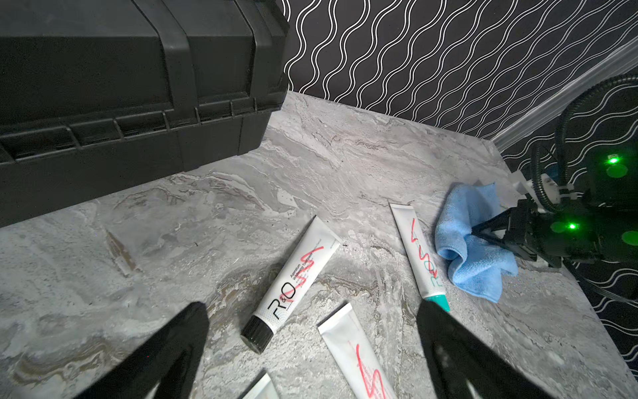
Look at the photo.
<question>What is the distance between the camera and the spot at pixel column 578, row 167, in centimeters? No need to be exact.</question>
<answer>Somewhere near 61cm.</answer>
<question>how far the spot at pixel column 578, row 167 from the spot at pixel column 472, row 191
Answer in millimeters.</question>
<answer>Just about 397mm.</answer>
